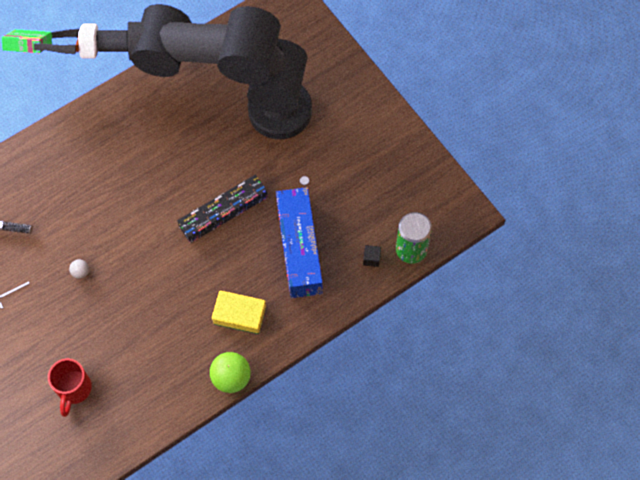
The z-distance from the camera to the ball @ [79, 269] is 2.40 m.
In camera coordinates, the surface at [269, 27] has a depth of 2.33 m.
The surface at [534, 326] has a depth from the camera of 3.15 m.
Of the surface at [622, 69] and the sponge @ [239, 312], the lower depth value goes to the sponge @ [239, 312].
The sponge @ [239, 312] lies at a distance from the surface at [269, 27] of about 0.58 m.
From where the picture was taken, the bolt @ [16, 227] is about 2.45 m away.
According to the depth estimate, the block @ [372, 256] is 2.41 m from the camera.
